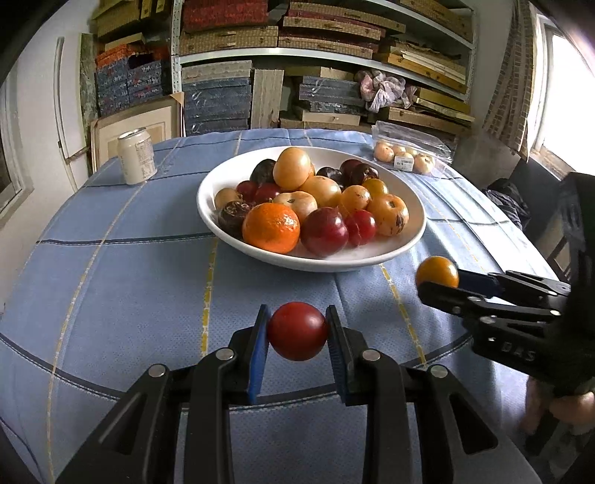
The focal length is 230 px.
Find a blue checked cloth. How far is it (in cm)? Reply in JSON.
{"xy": [108, 299], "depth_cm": 15.1}
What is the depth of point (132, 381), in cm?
10.9
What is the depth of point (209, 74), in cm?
87.5
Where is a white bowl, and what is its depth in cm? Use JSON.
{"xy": [238, 168], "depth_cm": 28.3}
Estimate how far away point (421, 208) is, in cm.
22.3
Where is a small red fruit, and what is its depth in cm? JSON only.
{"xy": [296, 330], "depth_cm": 9.8}
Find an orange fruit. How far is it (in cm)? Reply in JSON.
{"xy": [271, 226], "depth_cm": 16.2}
